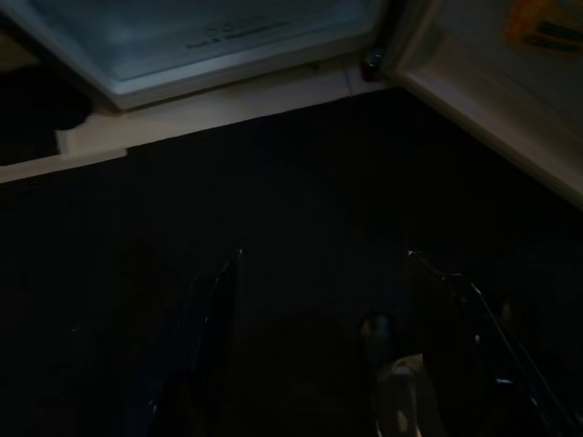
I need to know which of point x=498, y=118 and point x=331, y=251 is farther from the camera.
Point x=331, y=251
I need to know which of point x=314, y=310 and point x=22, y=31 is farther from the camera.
Point x=314, y=310
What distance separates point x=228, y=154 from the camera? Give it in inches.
21.5in
